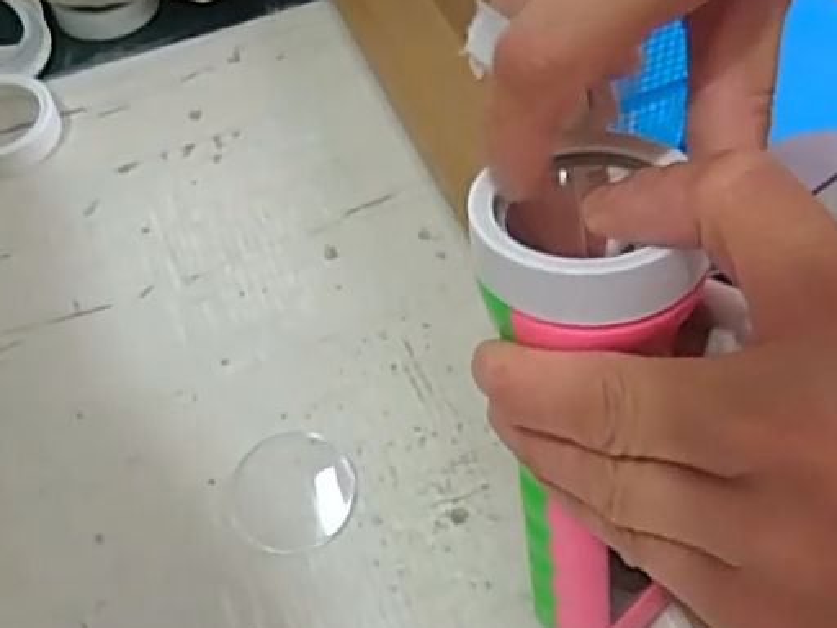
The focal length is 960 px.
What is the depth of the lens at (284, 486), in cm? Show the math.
Edge pixels: (227, 493), (358, 493)
Actual size: about 4.5 cm
Size in pixels = 358 - 227 = 131 px
Distance = focal length * actual size / size in pixels = 960 * 4.5 / 131 = 33.0 cm
